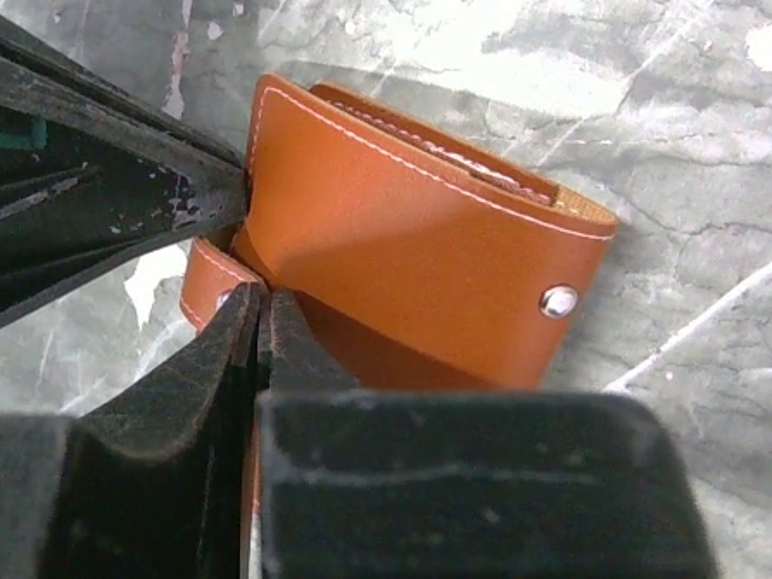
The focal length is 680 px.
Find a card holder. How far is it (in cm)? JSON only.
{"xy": [418, 251], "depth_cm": 13.0}
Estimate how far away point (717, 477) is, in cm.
13.1
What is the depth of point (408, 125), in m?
0.14
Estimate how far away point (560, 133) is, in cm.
12.9
